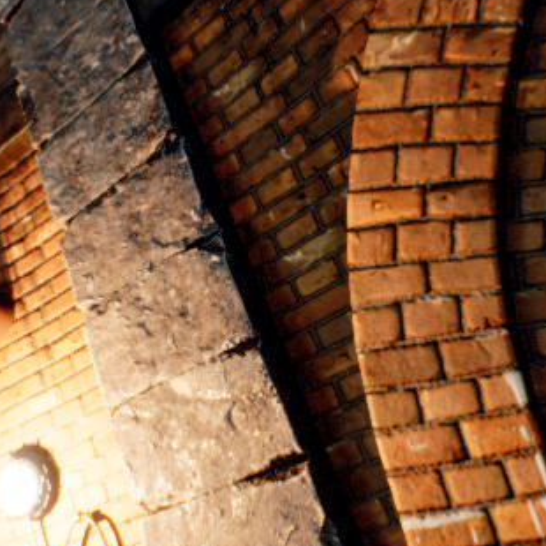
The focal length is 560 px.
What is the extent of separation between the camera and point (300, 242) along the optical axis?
1941mm

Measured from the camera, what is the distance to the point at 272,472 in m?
1.71

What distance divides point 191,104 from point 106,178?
45cm

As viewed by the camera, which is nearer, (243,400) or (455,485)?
(455,485)

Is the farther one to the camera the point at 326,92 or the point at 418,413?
the point at 326,92

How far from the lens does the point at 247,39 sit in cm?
215

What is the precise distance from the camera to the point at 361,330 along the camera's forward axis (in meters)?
1.63

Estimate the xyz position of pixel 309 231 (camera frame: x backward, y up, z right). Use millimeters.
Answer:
(-1929, 138, 113)

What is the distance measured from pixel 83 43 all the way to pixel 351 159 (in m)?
1.34

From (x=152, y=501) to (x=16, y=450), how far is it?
860 mm

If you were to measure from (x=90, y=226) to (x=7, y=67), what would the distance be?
1277 millimetres

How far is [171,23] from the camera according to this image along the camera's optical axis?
235 centimetres

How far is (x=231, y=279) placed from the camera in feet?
6.01

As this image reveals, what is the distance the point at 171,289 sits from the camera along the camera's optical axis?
1934 millimetres

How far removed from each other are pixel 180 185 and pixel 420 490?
1.23 metres

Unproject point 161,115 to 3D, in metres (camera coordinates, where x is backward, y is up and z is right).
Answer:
(-2.06, 0.58, -0.42)

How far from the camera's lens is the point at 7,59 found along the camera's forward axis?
111 inches

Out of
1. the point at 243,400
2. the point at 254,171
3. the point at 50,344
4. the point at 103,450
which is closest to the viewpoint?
the point at 243,400

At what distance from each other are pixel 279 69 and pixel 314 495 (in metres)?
1.44

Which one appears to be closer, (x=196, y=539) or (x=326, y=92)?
(x=196, y=539)

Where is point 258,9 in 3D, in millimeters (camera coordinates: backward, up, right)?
(-2134, 977, -66)

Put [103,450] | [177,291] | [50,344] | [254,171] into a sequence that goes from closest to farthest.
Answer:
1. [177,291]
2. [254,171]
3. [103,450]
4. [50,344]

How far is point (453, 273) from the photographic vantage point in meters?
1.54
